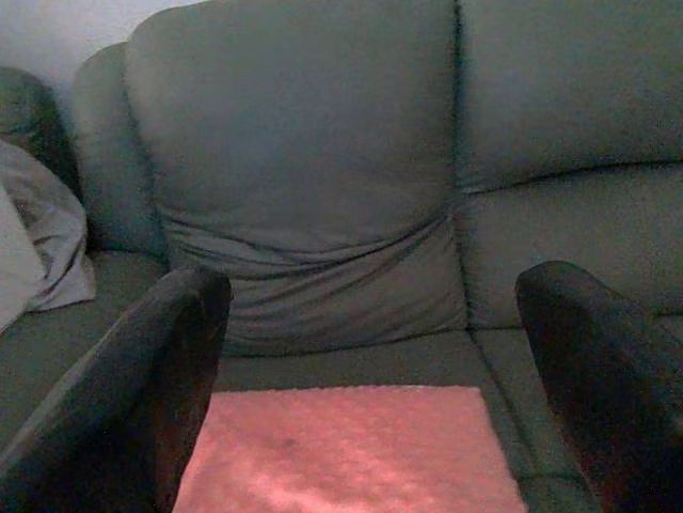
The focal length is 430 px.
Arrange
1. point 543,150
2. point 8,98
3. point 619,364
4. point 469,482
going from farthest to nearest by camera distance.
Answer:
1. point 8,98
2. point 543,150
3. point 469,482
4. point 619,364

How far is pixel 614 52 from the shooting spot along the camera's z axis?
1.892 ft

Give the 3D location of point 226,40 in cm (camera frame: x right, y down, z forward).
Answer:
(-15.6, -28.5, 58.0)

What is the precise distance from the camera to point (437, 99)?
606mm

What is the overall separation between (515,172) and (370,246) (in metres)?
0.245

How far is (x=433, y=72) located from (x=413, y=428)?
0.458 metres

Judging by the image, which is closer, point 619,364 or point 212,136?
point 619,364

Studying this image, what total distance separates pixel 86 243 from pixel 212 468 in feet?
1.693

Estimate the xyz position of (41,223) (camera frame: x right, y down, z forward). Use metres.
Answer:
(-0.433, -0.040, 0.618)

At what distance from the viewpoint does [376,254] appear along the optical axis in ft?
2.072

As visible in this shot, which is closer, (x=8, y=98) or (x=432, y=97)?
(x=432, y=97)

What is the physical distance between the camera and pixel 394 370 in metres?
0.602

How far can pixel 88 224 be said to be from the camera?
0.723m

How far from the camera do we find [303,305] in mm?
630

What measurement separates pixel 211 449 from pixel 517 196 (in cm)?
53.1

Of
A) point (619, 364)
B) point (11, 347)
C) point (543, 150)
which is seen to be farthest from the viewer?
point (543, 150)

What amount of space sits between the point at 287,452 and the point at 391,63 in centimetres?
48.8

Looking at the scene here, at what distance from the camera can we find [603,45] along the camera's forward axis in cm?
57.6

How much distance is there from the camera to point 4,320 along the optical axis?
0.532 meters

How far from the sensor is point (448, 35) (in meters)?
0.593

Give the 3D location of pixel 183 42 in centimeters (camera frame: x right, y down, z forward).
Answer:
(-22.0, -28.9, 59.4)

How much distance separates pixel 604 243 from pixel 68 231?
2.578ft

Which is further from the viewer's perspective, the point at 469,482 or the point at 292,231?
the point at 292,231
